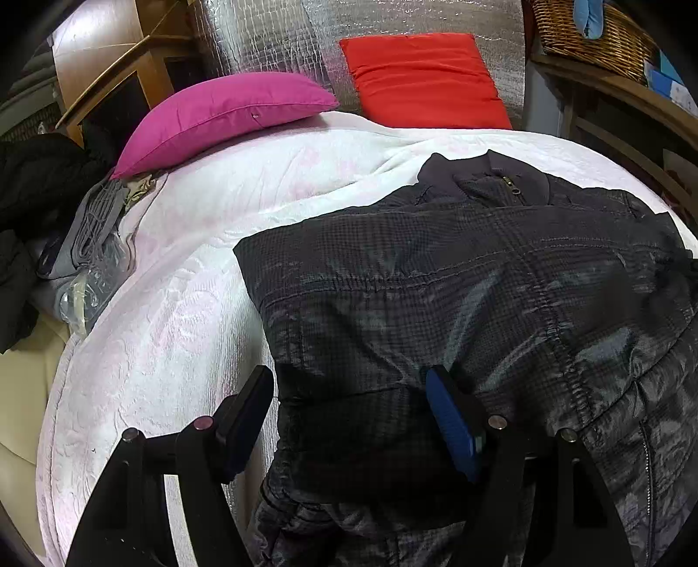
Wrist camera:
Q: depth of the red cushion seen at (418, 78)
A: about 48.5cm
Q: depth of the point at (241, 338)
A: about 19.9cm
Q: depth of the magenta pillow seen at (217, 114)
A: about 29.1cm
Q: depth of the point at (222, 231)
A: about 34.7cm
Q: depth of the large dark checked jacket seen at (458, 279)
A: about 13.6cm
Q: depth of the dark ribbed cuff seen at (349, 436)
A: about 10.6cm
